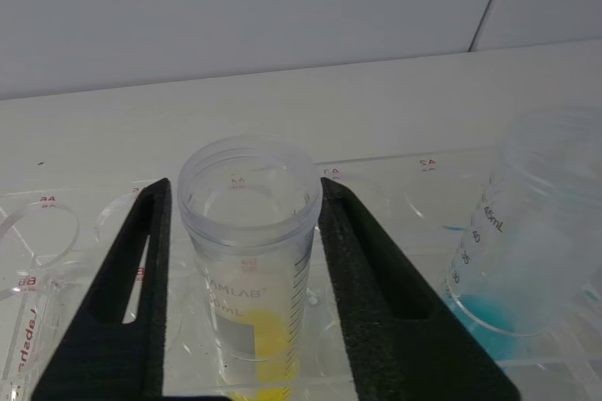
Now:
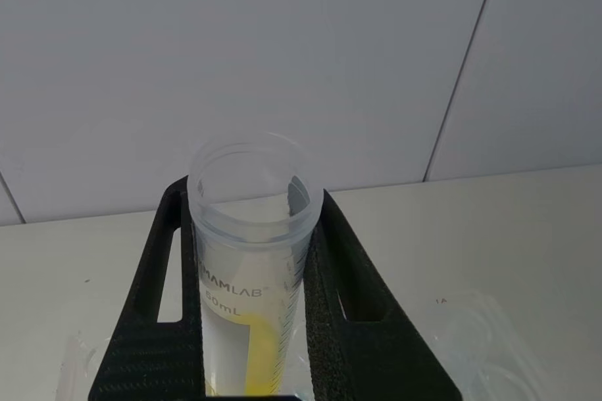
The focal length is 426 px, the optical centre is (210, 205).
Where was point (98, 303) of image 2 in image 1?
[52, 188]
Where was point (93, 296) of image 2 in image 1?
[46, 180]
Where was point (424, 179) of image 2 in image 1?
[471, 48]
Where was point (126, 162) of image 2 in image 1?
[88, 14]
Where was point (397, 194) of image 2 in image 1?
[433, 64]
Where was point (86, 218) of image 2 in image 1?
[45, 96]
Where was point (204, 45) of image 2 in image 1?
out of view
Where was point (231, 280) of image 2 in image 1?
moved
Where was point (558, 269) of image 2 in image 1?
out of view
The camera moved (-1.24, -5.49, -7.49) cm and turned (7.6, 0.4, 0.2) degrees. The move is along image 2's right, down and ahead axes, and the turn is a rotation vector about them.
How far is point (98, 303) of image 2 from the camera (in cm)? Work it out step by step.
Match in image 1: (52, 188)
Lens distortion: small
With the camera's turn undone = (52, 188) rotated by (-7.6, -0.4, -0.2) degrees = (48, 245)
Disparity in y = 245 - 303 = -58 px
Pixels from centre = 245 - 205 = 40 px
Depth = (focal length · move down - pixels from centre · move ahead) / disparity = (426 · (-5.49) - 40 · (-7.49)) / (-58) = (-2338.74 - (-299.6)) / (-58) = -2039.14 / (-58) = 35.2 cm
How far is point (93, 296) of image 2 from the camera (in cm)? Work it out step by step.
Match in image 1: (46, 180)
Lens distortion: small
With the camera's turn undone = (46, 180) rotated by (-7.6, -0.4, -0.2) degrees = (42, 237)
Disparity in y = 237 - 296 = -59 px
Pixels from centre = 237 - 205 = 32 px
Depth = (focal length · move down - pixels from centre · move ahead) / disparity = (426 · (-5.49) - 32 · (-7.49)) / (-59) = (-2338.74 - (-239.68)) / (-59) = -2099.06 / (-59) = 35.6 cm
